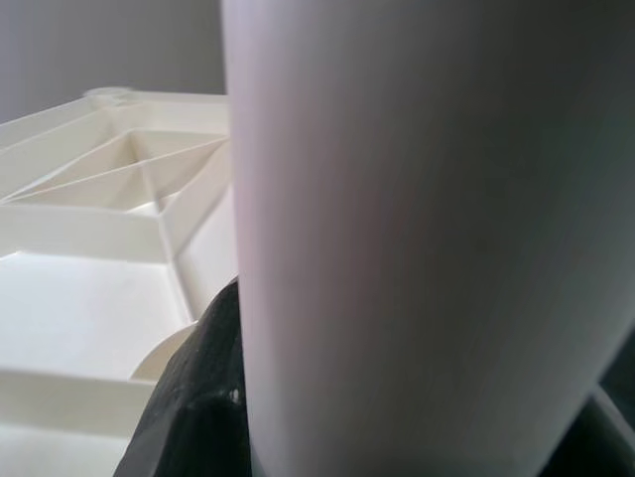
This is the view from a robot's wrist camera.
pixel (621, 68) camera distance:
0.039 m
deeper of pixel (384, 18) and pixel (609, 404):
Pixel (609, 404)
pixel (426, 72) z distance from camera:
0.040 m
